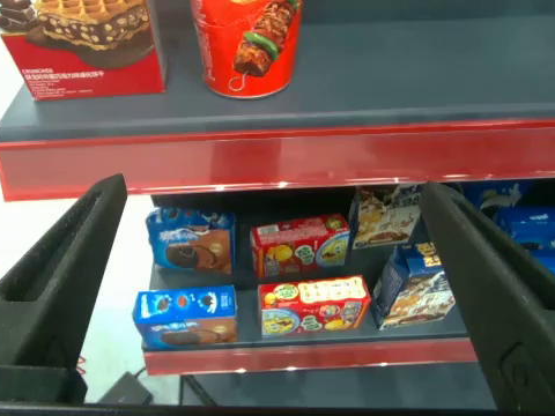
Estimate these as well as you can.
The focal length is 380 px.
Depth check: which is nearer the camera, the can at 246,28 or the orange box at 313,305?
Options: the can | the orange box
the can
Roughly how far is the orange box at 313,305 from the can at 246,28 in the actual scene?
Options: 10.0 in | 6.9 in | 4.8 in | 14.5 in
14.5 in
